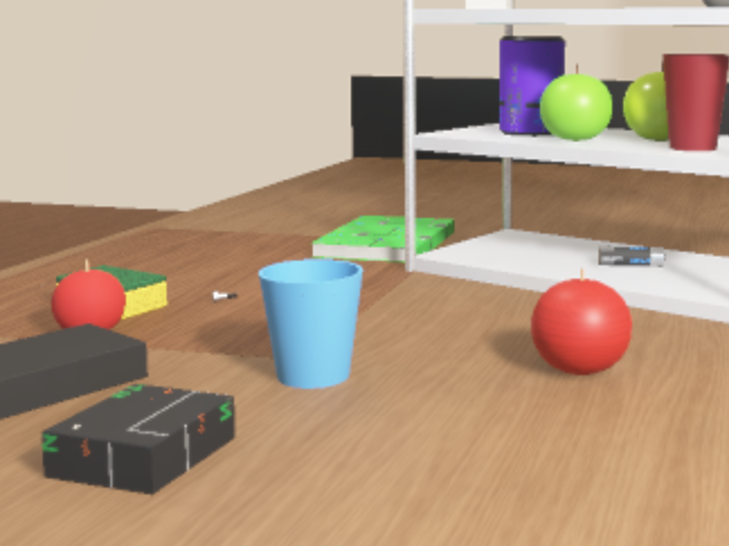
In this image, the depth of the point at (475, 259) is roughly 116.6 centimeters.
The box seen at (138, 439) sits 65.1 centimeters from the camera.
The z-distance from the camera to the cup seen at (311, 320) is 79.7 centimeters.
